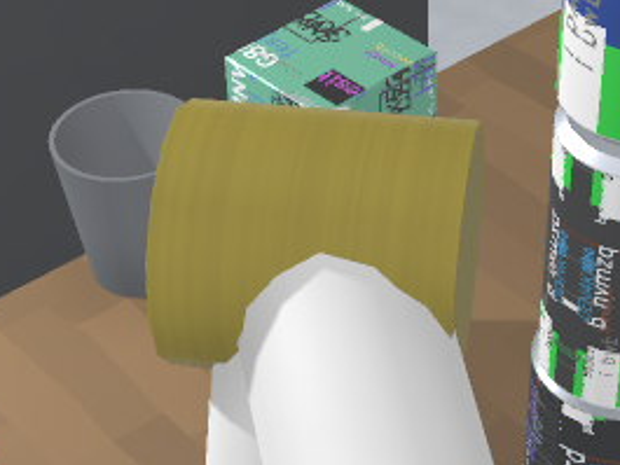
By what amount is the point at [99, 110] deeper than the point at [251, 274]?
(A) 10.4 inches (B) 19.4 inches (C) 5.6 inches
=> (B)
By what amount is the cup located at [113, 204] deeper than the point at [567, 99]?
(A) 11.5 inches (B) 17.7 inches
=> (A)
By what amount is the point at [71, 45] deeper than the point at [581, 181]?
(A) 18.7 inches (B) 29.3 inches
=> (B)
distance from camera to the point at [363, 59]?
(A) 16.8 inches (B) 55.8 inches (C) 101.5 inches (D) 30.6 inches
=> (D)
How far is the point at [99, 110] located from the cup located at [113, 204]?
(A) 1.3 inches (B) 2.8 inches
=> (B)
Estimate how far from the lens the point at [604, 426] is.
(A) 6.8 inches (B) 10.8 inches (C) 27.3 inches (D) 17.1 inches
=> (C)
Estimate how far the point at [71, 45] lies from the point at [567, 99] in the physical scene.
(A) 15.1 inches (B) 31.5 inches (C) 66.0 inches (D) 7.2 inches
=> (B)
